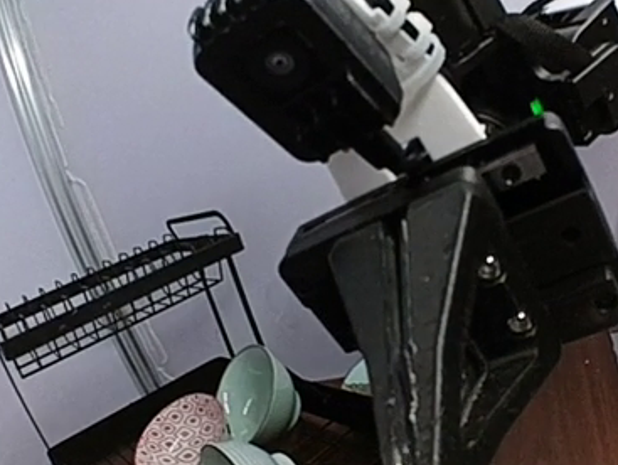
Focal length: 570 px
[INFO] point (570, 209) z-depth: 15 cm
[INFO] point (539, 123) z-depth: 15 cm
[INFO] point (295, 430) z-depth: 61 cm
